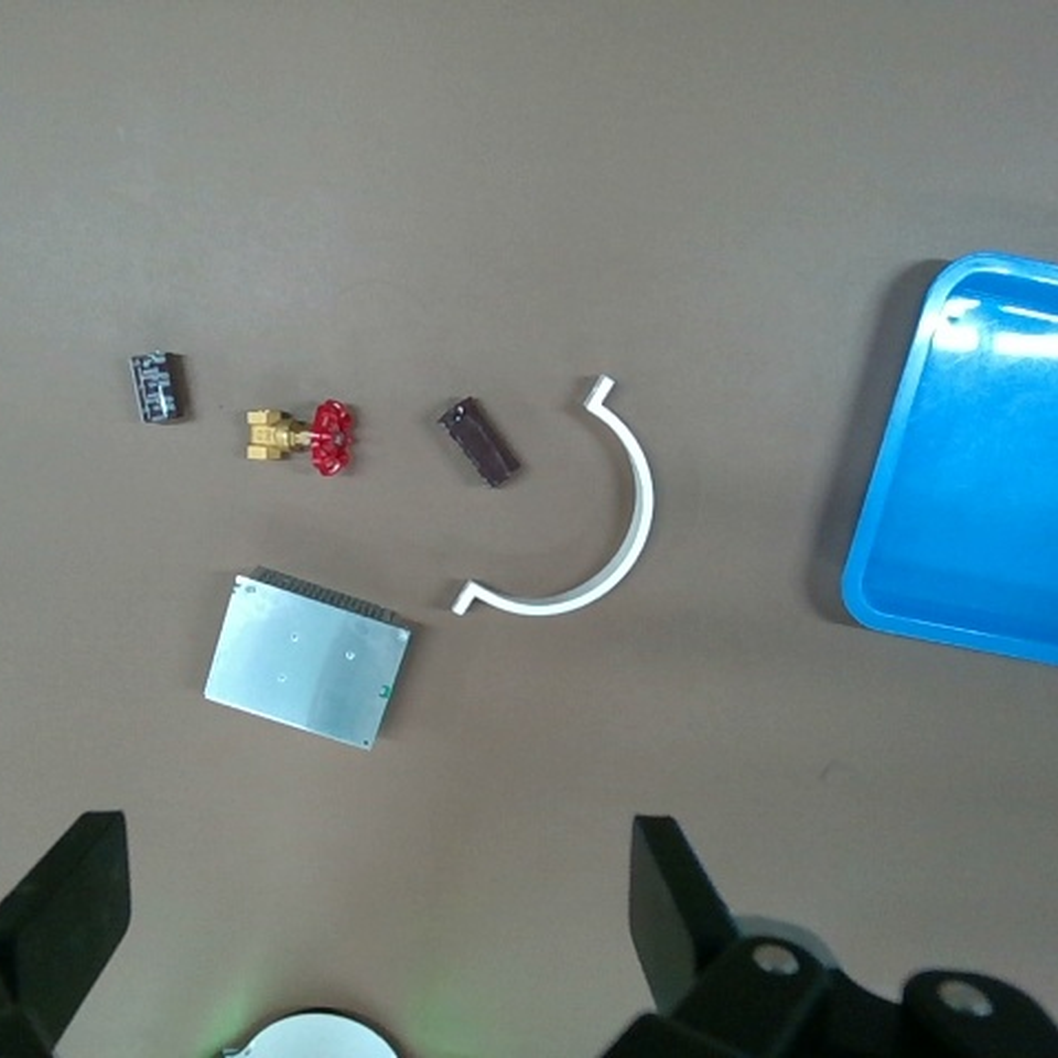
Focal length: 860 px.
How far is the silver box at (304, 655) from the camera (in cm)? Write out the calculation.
Physical size ≈ 12.9 cm
Opposite edges: (222, 629), (392, 683)
Apparent size = √((392 − 222)² + (683 − 629)²) = 178 px
Distance from the camera = focal length × physical size ÷ apparent size = 860 × 12.9 ÷ 178 = 62.3 cm
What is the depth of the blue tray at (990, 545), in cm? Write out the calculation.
Physical size ≈ 26.4 cm
Opposite edges: (982, 648), (1054, 264)
Apparent size = √((1054 − 982)² + (648 − 264)²) = 391 px
Distance from the camera = focal length × physical size ÷ apparent size = 860 × 26.4 ÷ 391 = 58.1 cm
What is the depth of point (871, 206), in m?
0.58
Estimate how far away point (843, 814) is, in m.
0.67
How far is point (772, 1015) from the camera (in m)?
0.09
